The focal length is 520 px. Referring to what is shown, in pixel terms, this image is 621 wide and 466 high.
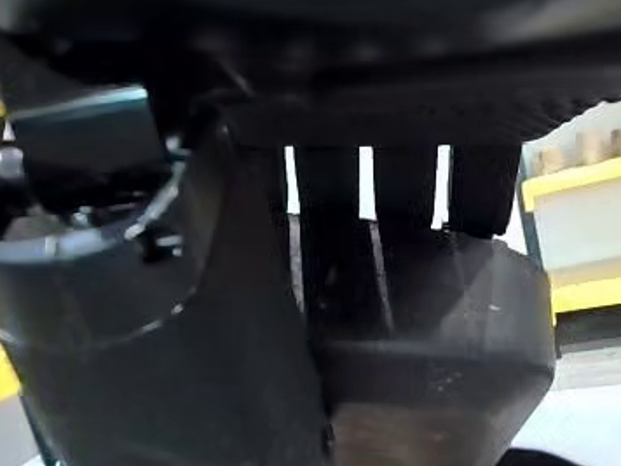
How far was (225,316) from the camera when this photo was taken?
6.4 cm

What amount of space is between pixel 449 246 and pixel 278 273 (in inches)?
1.94

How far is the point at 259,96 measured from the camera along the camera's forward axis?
0.212ft

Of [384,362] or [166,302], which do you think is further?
[384,362]

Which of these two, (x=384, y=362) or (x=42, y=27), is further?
(x=384, y=362)

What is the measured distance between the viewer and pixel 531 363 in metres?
0.092

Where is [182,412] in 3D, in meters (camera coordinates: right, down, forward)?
(-0.016, 0.022, 0.065)

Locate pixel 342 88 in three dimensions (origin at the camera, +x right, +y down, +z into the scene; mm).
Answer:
(4, -17, 63)

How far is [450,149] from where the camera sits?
4.27 inches

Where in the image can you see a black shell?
[423,363]

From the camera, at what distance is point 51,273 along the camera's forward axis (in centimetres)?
5.8

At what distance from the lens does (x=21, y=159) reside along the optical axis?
64 mm

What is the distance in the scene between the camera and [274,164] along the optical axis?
79mm

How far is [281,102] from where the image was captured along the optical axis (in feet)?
0.214

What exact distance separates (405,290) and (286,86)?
0.153ft

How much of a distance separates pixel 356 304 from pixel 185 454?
0.123 ft

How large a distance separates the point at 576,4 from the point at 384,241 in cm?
5.9
